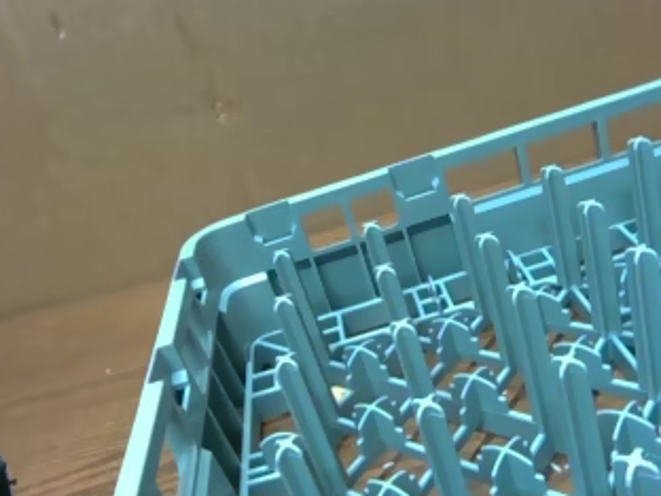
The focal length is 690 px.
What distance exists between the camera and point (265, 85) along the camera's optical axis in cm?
57.7

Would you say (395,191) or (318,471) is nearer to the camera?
(318,471)

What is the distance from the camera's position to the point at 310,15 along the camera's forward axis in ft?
1.804

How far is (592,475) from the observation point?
268 millimetres

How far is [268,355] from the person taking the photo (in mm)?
449

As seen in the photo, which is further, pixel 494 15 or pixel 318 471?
pixel 494 15

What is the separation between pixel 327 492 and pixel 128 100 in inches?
15.39

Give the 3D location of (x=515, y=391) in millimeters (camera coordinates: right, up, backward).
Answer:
(100, -77, -372)

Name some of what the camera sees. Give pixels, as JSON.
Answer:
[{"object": "rack", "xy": [513, 346]}]

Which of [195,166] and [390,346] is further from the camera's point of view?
[195,166]

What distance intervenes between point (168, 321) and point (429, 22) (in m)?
0.340

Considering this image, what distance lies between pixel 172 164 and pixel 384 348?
291 millimetres

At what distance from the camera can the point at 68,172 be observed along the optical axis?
62.0 cm

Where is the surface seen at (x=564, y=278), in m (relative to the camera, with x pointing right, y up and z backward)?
(0.142, -0.018, -0.414)

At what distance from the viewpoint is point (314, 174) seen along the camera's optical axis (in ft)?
2.008

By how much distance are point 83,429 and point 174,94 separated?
0.280 metres

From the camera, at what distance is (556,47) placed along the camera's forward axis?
0.554 m

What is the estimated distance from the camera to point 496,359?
395 millimetres
